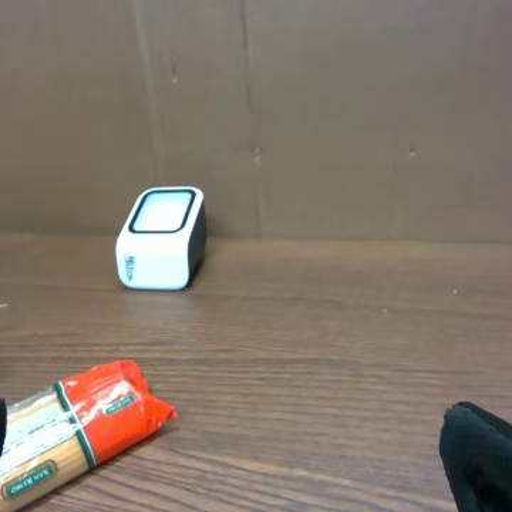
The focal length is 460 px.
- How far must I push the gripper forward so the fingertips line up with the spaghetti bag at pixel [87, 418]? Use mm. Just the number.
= 169
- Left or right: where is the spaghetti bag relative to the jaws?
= left
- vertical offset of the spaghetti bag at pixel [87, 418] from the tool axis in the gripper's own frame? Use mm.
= down: 164
